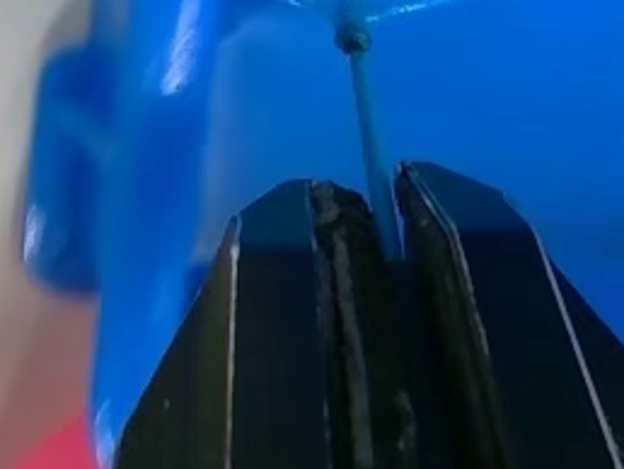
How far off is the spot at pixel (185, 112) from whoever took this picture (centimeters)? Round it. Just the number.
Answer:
12
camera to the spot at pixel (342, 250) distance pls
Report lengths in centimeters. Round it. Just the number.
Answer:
8
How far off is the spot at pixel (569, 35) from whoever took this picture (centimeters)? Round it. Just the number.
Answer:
21
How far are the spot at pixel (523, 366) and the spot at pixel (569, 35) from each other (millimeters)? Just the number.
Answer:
165
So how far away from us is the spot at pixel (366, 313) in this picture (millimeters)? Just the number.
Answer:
71
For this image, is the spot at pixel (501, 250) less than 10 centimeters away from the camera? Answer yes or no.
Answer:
Yes
